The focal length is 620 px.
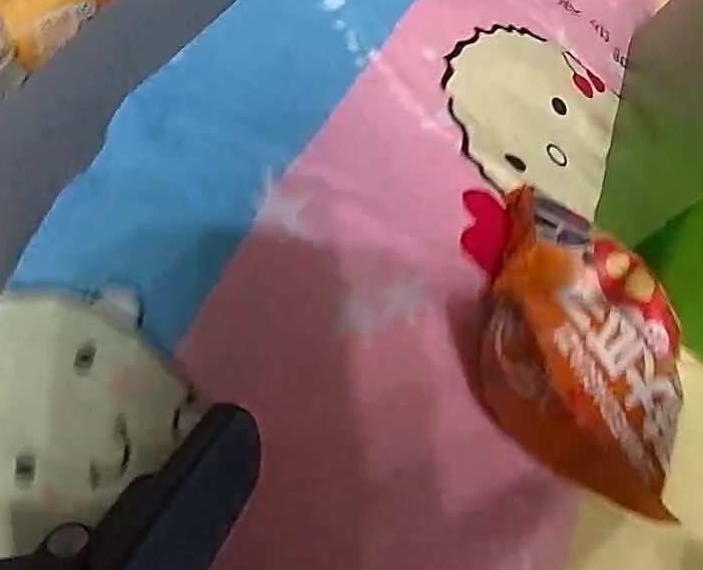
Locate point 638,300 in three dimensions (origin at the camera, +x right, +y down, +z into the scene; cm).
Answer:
(7.6, 0.5, 15.2)

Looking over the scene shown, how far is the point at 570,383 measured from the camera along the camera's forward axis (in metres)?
0.13

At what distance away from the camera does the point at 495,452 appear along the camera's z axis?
0.17 meters

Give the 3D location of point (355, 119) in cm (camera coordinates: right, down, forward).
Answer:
(0.0, -5.2, 19.2)

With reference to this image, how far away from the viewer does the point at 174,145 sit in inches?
6.18

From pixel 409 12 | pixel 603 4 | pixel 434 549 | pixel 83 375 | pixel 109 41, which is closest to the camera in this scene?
pixel 83 375

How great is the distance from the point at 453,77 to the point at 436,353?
0.371 feet

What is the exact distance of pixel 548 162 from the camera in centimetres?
22.6

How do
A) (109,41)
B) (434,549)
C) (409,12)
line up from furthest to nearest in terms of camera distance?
(409,12)
(109,41)
(434,549)

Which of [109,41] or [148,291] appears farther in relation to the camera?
[109,41]

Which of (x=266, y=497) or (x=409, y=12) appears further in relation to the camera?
(x=409, y=12)

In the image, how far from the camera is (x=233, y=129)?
16.8 centimetres

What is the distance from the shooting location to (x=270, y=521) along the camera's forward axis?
131 millimetres

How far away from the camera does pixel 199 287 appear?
142mm

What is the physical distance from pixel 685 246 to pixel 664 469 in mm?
78

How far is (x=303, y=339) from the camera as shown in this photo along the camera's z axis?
15.0cm

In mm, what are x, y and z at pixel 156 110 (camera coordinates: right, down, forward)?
(-56, -46, 161)

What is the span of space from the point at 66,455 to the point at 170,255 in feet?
0.17

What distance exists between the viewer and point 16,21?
423 mm

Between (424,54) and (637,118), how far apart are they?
0.334 ft

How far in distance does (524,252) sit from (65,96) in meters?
0.15

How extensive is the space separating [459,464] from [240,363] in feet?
0.21

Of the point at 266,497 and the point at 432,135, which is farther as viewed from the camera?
the point at 432,135
